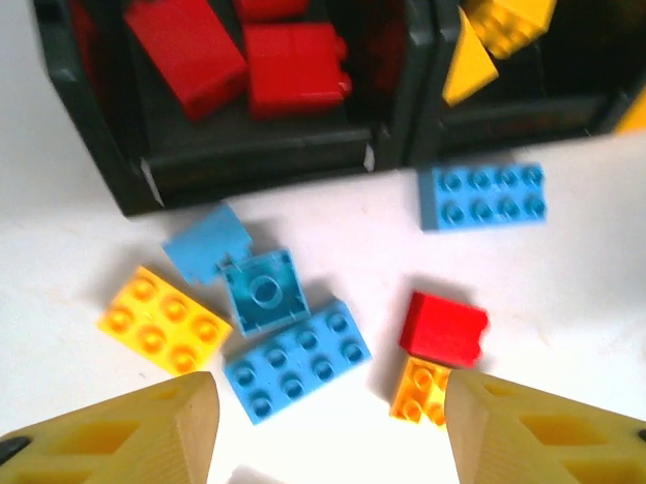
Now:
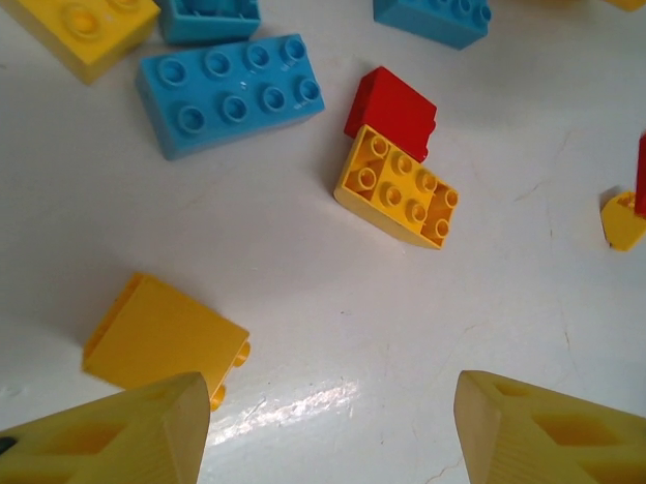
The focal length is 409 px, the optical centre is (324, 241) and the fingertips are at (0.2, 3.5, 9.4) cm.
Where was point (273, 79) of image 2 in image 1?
[323, 349]
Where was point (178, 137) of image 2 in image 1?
[255, 417]
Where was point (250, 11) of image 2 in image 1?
[297, 306]
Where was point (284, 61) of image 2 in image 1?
[331, 332]
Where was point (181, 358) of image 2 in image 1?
out of view
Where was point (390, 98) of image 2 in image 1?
[436, 320]
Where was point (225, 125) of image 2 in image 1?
[288, 399]
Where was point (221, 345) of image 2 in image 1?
out of view
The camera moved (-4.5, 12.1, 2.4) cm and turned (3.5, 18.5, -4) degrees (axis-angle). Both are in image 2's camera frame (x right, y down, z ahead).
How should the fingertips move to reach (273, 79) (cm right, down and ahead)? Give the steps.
In image 1: (323, 349)
Lens distortion: small
Corrected for the turn = (323, 349) rotated by (-3.5, -18.5, 4) degrees = (175, 378)
Shift in y = 378 - 79 = 299 px
Pixels from centre = 378 - 241 = 137 px
Depth = (focal length × move down - pixels from centre × move ahead) / shift = (409 × 12.1 - 137 × 2.4) / 299 = (4948.9 - 328.8) / 299 = 4620.1 / 299 = 15.5 cm
Right of the camera = (x - centre x) × depth / focal length = (273 - 324) × 15.5 / 409 = -1.9 cm
Down from the camera = (y - centre y) × depth / focal length = (79 - 241) × 15.5 / 409 = -6.1 cm
Offset = (right, down, depth) - fingertips = (-1.9, -6.1, 15.5) - (0.2, 3.5, 9.4) = (-2.1, -9.6, 6.1) cm
Would the fingertips close on that exact spot? no
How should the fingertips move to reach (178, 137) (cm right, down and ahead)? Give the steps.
In image 1: (255, 417)
Lens distortion: small
Corrected for the turn = (255, 417) rotated by (-3.5, -18.5, 4) degrees = (85, 461)
Shift in y = 461 - 137 = 324 px
Pixels from centre = 461 - 241 = 220 px
Depth = (focal length × move down - pixels from centre × move ahead) / shift = (409 × 12.1 - 220 × 2.4) / 324 = (4948.9 - 528) / 324 = 4420.9 / 324 = 13.6 cm
Right of the camera = (x - centre x) × depth / focal length = (178 - 324) × 13.6 / 409 = -4.9 cm
Down from the camera = (y - centre y) × depth / focal length = (137 - 241) × 13.6 / 409 = -3.5 cm
Offset = (right, down, depth) - fingertips = (-4.9, -3.5, 13.6) - (0.2, 3.5, 9.4) = (-5.1, -7.0, 4.2) cm
Would the fingertips close on that exact spot? no
